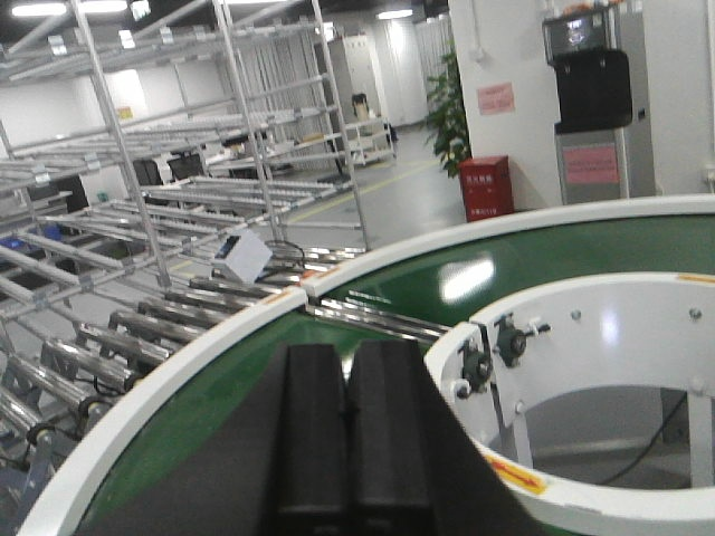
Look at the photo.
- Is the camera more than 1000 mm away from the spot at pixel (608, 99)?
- yes
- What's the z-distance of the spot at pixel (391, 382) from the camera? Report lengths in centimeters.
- It's about 10.0 cm away.
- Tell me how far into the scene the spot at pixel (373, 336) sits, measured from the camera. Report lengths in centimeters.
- Depth: 112.2 cm.
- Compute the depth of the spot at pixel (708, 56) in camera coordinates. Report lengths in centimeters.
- It's 282.6 cm away.
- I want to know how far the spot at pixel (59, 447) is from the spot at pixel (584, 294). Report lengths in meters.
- Approximately 1.089 m.
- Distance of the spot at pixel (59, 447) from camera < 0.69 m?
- no
